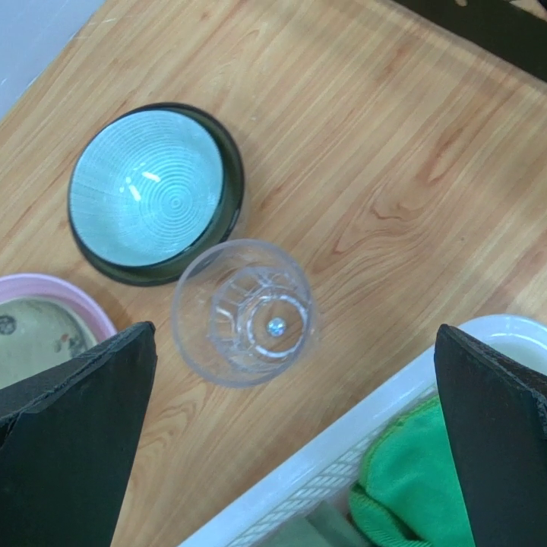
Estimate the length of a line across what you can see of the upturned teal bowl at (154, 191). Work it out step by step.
Real size ~ 12.7 cm
Edge pixels: (80, 251), (228, 132)
Apparent size = sqrt((228 - 80)**2 + (251 - 132)**2) = 190 px
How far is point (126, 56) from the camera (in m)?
0.439
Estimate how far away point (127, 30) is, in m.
0.444
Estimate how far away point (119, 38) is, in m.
0.444
